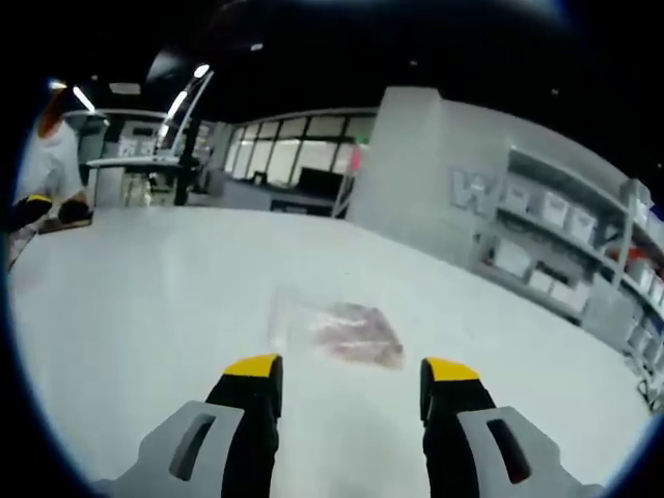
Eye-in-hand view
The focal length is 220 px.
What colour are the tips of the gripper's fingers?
Yellow
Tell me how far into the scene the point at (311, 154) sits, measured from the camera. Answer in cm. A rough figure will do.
About 391 cm from the camera.
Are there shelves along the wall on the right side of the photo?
Yes
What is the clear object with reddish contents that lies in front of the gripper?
A plastic bag
